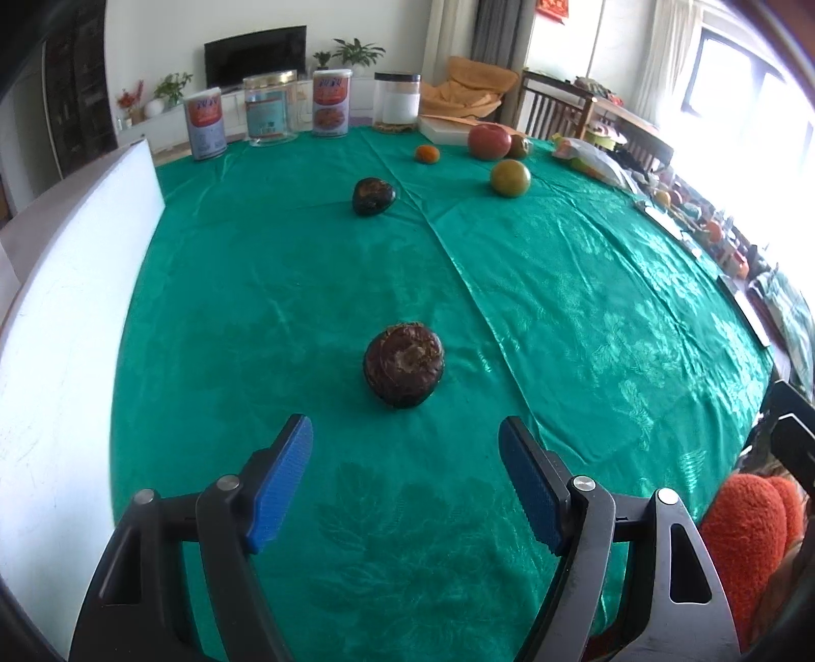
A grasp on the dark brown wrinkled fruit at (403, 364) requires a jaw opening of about 0.04 m.
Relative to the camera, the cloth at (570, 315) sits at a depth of 0.22 m.
